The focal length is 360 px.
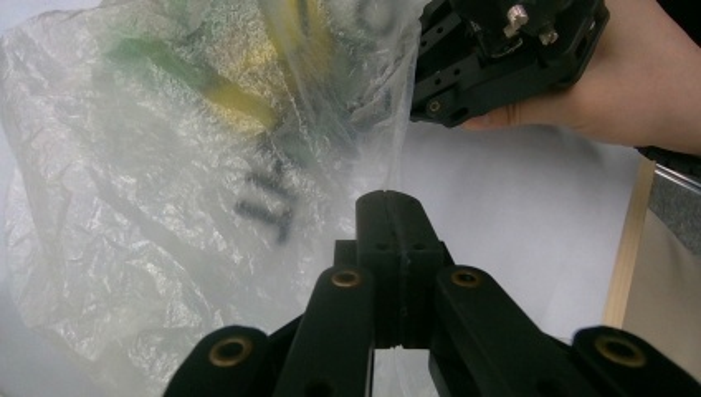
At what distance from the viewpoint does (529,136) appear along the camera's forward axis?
0.250m

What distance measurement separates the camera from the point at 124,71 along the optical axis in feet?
0.686

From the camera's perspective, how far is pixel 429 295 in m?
0.080

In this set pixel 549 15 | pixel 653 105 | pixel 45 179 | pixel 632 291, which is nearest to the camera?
pixel 549 15

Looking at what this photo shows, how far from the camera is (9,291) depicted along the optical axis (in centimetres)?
17.4

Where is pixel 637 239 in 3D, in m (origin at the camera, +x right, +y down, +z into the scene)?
(0.190, 0.027, 0.236)

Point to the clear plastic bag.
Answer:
(166, 166)

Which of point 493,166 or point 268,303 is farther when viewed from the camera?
point 493,166

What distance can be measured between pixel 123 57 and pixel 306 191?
5.30 inches

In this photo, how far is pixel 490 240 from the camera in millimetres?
219

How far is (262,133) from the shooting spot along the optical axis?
0.678 feet

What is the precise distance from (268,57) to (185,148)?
2.83 inches

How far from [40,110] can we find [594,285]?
1.111 feet

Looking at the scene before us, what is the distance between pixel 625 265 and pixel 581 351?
22.5cm

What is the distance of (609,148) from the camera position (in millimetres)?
257

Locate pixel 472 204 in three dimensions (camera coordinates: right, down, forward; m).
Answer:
(0.076, 0.003, 0.226)

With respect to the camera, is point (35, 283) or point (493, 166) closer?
point (35, 283)

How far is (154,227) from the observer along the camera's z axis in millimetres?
190
